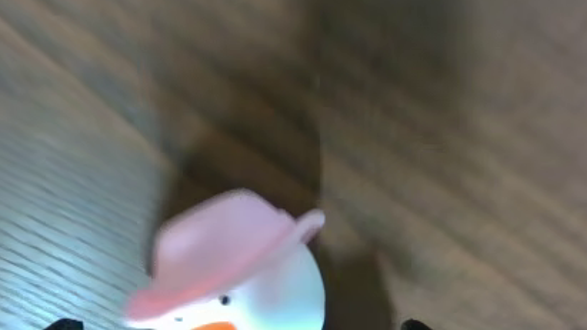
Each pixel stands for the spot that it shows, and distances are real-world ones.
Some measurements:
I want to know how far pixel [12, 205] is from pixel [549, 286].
Approx. 0.198 m
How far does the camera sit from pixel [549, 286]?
Approx. 0.189 m
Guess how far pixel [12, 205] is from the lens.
Approx. 0.142 m
